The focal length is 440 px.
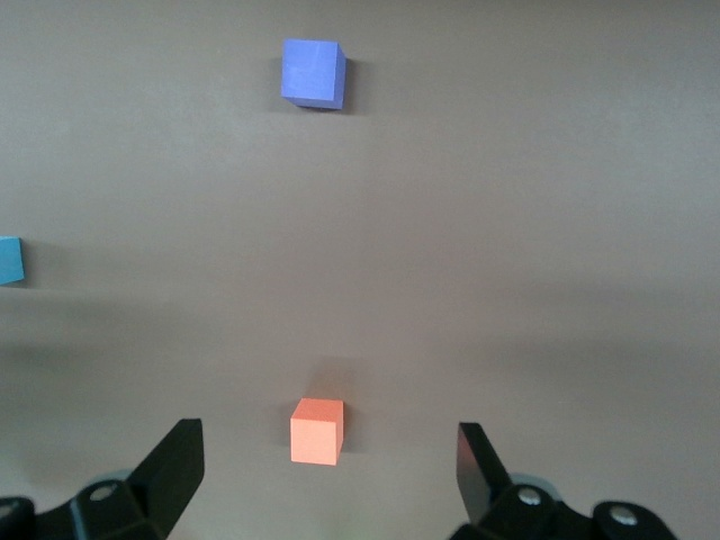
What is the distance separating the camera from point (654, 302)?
1.774ft

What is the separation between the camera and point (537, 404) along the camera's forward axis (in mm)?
584

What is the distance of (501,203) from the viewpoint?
537 mm

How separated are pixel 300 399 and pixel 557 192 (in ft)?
1.44

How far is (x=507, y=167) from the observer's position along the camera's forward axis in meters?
0.53

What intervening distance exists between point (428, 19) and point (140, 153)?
40.3cm

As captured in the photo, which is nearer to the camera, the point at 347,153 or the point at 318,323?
the point at 347,153

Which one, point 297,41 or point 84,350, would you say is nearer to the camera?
point 297,41

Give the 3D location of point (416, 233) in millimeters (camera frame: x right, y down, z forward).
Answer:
(69, -49, 556)

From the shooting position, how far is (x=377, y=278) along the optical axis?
1.883ft

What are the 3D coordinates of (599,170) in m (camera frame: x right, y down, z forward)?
(0.282, -0.121, 0.517)

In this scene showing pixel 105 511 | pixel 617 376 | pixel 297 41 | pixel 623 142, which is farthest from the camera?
pixel 617 376

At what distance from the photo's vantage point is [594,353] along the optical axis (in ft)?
1.84

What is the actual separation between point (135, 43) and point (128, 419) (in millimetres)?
532

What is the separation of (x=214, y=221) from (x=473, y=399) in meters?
0.43

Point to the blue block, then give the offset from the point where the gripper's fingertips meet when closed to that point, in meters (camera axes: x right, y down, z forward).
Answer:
[9, 260], offset (-0.483, -0.076, 0.439)

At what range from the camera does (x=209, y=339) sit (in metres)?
0.62

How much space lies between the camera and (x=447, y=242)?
554 millimetres
